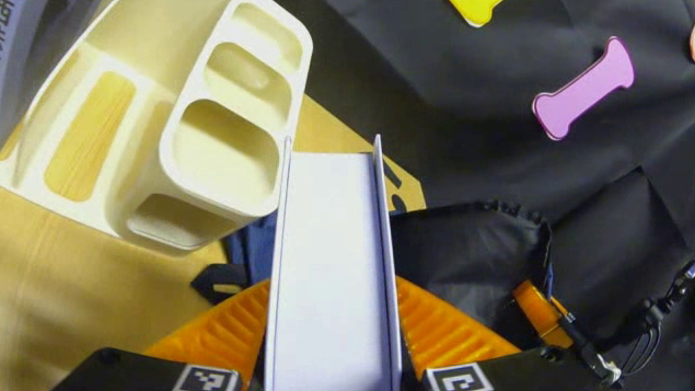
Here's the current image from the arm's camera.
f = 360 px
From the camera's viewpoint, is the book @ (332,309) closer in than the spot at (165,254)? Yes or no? yes
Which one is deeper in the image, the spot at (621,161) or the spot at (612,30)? the spot at (621,161)
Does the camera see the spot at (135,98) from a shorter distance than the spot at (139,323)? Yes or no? no
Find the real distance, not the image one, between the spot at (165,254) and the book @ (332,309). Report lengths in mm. roughly 252 millimetres
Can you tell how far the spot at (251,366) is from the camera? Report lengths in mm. roughly 87 millimetres
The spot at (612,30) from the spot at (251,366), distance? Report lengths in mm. roughly 847 millimetres
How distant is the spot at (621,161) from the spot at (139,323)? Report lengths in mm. roughly 995 millimetres
